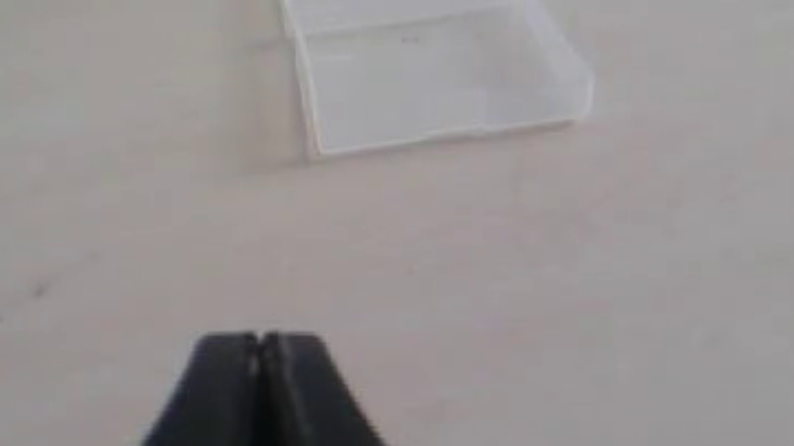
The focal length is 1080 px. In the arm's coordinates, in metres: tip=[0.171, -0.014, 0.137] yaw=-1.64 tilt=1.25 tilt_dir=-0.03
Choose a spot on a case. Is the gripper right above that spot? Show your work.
Case: at (424, 34)
Where the gripper would land: below the image
Error right in the image ~ 0.055 m
Error up in the image ~ 0.336 m
Image right, in the arm's axes = (cos(yaw), sin(yaw)) = (cos(-1.64), sin(-1.64)) = (-0.069, -0.998)
Image up, in the arm's axes = (-sin(yaw), cos(yaw)) = (0.998, -0.069)
Move = error right * image right + error up * image up = 0.055 * (-0.069, -0.998) + 0.336 * (0.998, -0.069) = (0.332, -0.078) m
New position = tip + move = (0.171, -0.014) + (0.332, -0.078) = (0.503, -0.092) m
Distance to move = sqrt(0.332**2 + (-0.078)**2) = 0.341 m
Lined up (within 0.02 m)? 0.341 >= 0.02, so no
